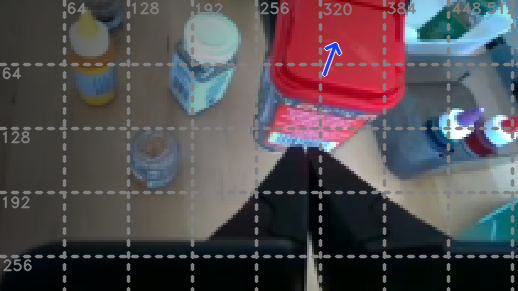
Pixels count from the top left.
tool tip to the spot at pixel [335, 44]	5 cm
